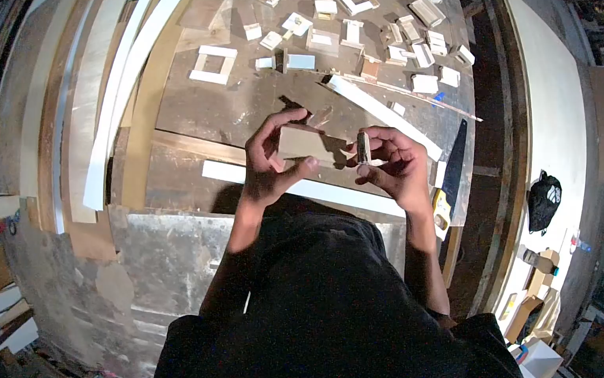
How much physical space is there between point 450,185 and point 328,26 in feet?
1.99

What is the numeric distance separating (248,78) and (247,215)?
1.415 ft

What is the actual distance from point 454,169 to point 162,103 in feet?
2.94

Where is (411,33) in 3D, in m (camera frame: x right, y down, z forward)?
(0.340, -0.491, 0.592)

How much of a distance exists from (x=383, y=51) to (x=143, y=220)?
1461 mm

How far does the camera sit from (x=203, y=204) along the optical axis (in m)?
0.63

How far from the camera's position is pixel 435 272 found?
342 millimetres

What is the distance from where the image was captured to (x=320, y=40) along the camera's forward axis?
1.897ft

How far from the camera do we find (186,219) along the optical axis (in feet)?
4.18

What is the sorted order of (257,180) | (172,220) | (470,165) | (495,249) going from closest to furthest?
(257,180) → (470,165) → (495,249) → (172,220)

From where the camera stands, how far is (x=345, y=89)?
0.61m

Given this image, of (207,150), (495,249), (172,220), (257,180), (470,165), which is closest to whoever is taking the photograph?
(257,180)

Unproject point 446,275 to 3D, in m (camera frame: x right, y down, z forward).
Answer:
(0.984, 0.563, 1.359)

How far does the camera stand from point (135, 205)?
0.59 m

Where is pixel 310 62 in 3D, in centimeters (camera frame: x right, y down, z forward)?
(2.3, -34.2, 59.9)

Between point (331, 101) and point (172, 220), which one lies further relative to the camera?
point (172, 220)

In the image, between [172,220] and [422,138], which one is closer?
[422,138]

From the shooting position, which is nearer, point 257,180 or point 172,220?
point 257,180

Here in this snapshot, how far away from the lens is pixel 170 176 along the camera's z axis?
1.976ft

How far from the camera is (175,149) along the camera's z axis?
596 millimetres

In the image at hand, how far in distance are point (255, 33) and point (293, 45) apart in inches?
4.37

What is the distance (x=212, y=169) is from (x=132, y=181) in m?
0.25

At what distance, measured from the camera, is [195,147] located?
606 mm
